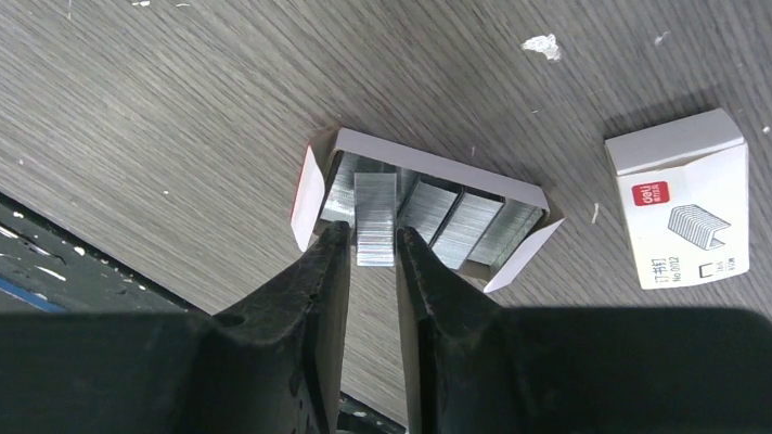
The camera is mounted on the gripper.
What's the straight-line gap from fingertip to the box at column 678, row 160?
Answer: approx. 8.8 centimetres
